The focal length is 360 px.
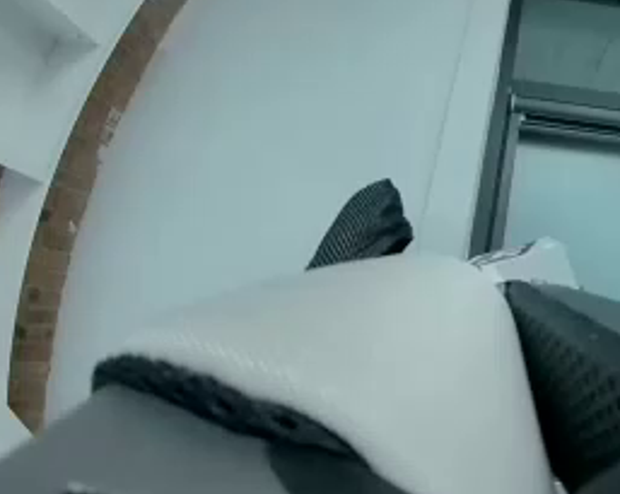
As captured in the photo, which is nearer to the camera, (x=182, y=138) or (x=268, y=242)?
(x=268, y=242)

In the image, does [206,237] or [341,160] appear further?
[206,237]

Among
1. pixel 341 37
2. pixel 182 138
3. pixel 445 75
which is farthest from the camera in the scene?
pixel 182 138

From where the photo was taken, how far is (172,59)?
3.899ft

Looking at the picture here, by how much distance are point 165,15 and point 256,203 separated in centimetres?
81.7

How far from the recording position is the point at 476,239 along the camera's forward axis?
2.931 ft

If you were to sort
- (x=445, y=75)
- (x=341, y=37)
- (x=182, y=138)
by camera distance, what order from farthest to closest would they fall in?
1. (x=182, y=138)
2. (x=341, y=37)
3. (x=445, y=75)

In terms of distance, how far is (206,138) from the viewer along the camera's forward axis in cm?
105.5

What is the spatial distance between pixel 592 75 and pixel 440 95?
72.0cm

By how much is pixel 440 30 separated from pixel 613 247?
0.804 meters

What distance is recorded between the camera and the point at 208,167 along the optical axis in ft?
3.396

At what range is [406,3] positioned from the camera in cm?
85.8

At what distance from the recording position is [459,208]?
2.388 ft

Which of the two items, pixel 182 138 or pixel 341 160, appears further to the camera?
pixel 182 138

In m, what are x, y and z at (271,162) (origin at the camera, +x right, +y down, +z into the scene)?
(-0.101, -0.201, 0.950)

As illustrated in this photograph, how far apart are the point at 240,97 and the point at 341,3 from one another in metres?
0.403

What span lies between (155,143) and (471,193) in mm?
918

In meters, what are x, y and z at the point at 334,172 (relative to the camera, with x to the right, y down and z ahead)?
(0.050, -0.170, 0.873)

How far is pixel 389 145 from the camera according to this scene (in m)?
0.822

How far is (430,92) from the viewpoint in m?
0.794

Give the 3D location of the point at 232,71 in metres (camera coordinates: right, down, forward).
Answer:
(-0.257, -0.487, 1.062)

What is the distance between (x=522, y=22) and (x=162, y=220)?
139.6 cm

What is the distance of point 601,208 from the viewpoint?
2.699 feet
